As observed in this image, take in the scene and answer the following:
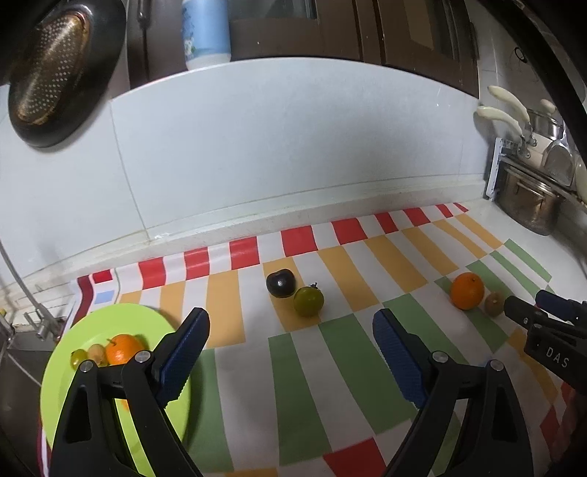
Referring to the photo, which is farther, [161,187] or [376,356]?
[161,187]

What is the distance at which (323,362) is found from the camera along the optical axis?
6.65 inches

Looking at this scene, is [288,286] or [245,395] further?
[288,286]

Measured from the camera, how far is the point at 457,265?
0.242 meters

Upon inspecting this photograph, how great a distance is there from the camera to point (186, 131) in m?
0.218

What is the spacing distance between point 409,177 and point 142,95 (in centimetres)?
41.8

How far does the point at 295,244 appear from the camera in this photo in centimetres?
30.2

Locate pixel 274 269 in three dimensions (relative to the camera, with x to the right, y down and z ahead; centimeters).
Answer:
(-1.9, 2.4, 27.3)

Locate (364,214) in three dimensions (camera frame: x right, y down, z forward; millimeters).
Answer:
(113, -53, 333)

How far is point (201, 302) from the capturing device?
0.236 meters

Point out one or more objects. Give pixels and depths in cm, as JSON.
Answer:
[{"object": "striped cloth", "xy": [330, 360], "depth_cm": 17.0}, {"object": "lime-green round plate", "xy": [110, 319], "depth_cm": 19.3}]

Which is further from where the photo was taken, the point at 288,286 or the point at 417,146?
the point at 417,146

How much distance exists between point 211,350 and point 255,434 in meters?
0.089

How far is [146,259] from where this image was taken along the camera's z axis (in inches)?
10.66

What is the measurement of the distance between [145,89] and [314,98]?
208 millimetres

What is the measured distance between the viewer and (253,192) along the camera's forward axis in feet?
0.940

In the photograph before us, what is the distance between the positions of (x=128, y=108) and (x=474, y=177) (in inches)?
26.50

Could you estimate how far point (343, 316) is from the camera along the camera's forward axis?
0.206 m
